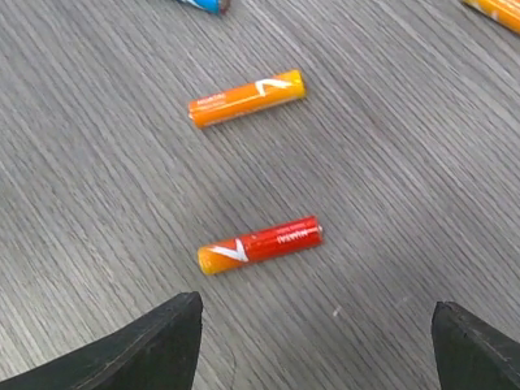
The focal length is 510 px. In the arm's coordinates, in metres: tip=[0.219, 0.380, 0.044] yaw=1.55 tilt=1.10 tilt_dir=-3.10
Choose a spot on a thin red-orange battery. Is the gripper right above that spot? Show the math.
Thin red-orange battery: at (298, 235)
Where the gripper would land: (324, 318)
Error right in the image ≈ -0.009 m
Error up in the image ≈ 0.027 m
Image right, in the arm's axes = (cos(yaw), sin(yaw)) = (cos(1.55), sin(1.55)) = (0.021, 1.000)
Image up, in the arm's axes = (-sin(yaw), cos(yaw)) = (-1.000, 0.021)
Move = error right * image right + error up * image up = -0.009 * (0.021, 1.000) + 0.027 * (-1.000, 0.021) = (-0.027, -0.008) m
Target = tip + move = (0.219, 0.380) + (-0.027, -0.008) = (0.192, 0.372) m
Distance to move = sqrt((-0.027)^2 + (-0.008)^2) = 0.028 m
Lined up (within 0.02 m)? 0.028 >= 0.02, so no
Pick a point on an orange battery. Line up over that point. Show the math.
Orange battery: at (514, 12)
Where the gripper would land: (324, 318)
Error right in the image ≈ 0.068 m
Error up in the image ≈ 0.106 m
Image right, in the arm's axes = (cos(yaw), sin(yaw)) = (cos(1.55), sin(1.55)) = (0.021, 1.000)
Image up, in the arm's axes = (-sin(yaw), cos(yaw)) = (-1.000, 0.021)
Move = error right * image right + error up * image up = 0.068 * (0.021, 1.000) + 0.106 * (-1.000, 0.021) = (-0.105, 0.070) m
Target = tip + move = (0.219, 0.380) + (-0.105, 0.070) = (0.114, 0.450) m
Distance to move = sqrt((-0.105)^2 + 0.070^2) = 0.126 m
Already lined up (within 0.02 m)? 0.126 >= 0.02, so no
